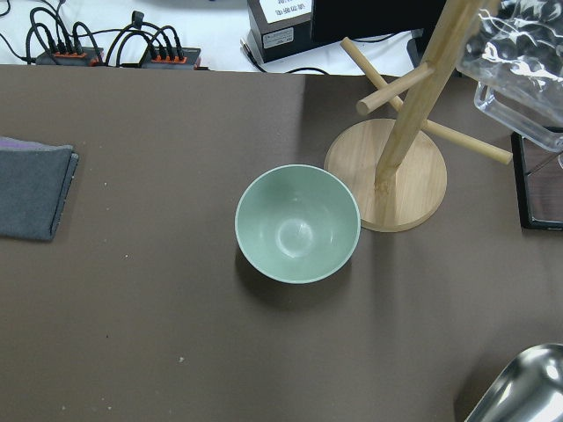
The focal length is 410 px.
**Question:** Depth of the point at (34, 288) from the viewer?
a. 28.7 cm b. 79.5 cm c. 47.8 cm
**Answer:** c

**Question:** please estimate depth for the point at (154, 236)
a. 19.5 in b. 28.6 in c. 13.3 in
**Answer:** a

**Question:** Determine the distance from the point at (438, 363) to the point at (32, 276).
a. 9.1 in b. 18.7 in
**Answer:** b

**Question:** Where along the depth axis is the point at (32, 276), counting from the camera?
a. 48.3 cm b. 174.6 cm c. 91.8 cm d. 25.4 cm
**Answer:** a

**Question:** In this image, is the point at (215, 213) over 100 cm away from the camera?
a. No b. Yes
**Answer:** a

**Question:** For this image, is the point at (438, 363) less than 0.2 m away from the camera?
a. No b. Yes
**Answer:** a

